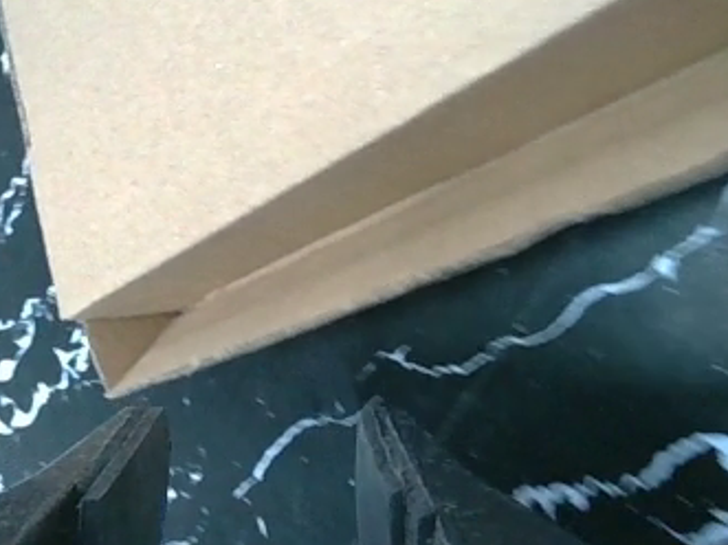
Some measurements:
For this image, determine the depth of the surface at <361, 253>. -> 0.158 metres
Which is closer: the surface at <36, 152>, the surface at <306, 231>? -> the surface at <306, 231>
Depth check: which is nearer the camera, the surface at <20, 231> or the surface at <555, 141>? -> the surface at <555, 141>
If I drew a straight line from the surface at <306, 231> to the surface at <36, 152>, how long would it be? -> 0.073 metres
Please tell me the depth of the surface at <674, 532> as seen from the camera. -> 0.131 metres
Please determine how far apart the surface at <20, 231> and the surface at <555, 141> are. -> 0.193 metres
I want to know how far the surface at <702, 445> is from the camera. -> 0.128 metres
